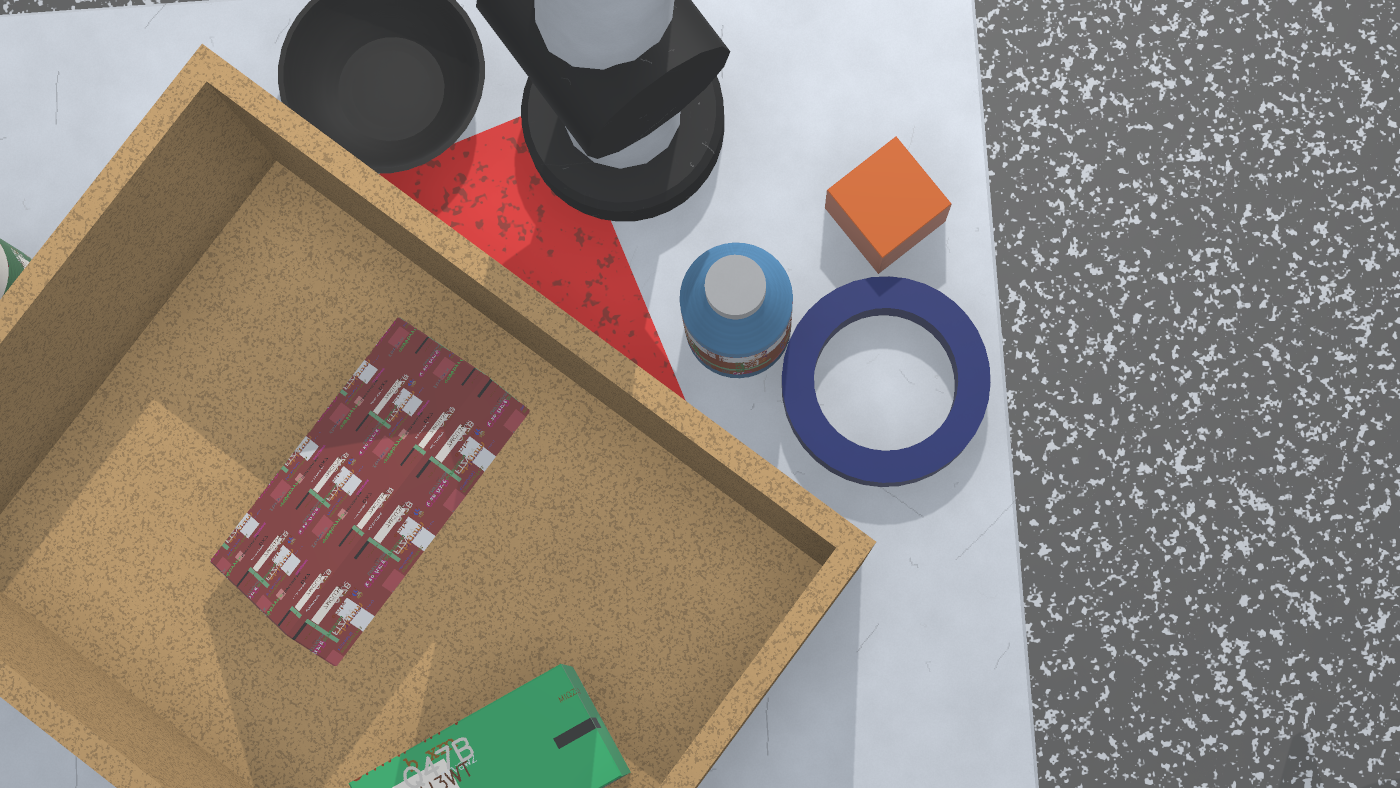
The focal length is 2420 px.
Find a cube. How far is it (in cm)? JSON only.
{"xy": [887, 205], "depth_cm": 126.5}
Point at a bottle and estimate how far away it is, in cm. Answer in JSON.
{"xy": [737, 309], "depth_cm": 118.1}
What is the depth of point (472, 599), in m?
1.29
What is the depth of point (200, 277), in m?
1.31
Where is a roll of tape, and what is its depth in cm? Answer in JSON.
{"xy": [920, 312], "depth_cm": 128.0}
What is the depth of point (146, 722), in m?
1.24
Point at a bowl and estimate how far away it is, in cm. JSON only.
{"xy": [384, 76], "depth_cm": 132.5}
